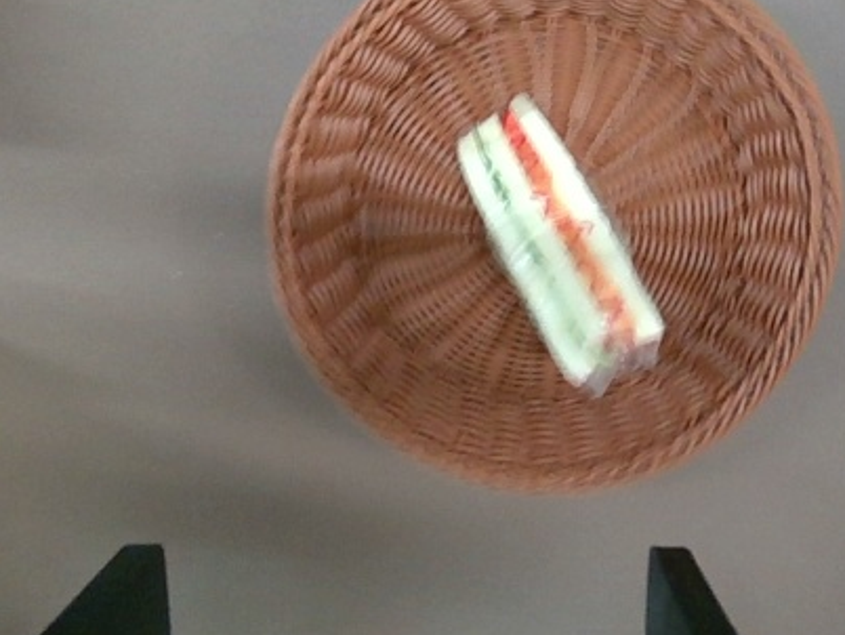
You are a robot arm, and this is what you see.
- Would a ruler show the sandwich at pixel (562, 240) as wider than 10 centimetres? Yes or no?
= no
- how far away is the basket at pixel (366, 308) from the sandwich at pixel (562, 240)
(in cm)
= 14.0
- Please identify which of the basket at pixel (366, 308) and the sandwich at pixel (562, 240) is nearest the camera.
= sandwich
